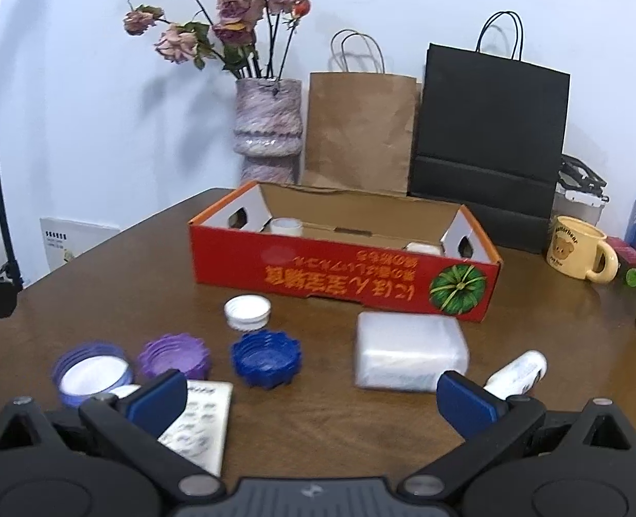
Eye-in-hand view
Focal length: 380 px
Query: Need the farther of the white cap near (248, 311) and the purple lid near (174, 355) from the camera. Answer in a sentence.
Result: Measured from the camera, the farther of the white cap near (248, 311) and the purple lid near (174, 355) is the white cap.
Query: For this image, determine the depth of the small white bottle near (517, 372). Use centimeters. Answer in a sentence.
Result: In this image, the depth of the small white bottle near (517, 372) is roughly 25.9 cm.
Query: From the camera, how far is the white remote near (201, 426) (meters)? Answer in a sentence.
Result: In camera coordinates, the white remote near (201, 426) has a depth of 0.207 m.
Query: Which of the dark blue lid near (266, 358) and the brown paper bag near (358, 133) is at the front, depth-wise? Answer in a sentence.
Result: Comparing the dark blue lid near (266, 358) with the brown paper bag near (358, 133), the nearer to the camera is the dark blue lid.
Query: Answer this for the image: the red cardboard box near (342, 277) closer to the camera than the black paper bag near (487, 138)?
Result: yes
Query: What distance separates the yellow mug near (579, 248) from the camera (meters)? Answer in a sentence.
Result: In camera coordinates, the yellow mug near (579, 248) has a depth of 0.494 m.
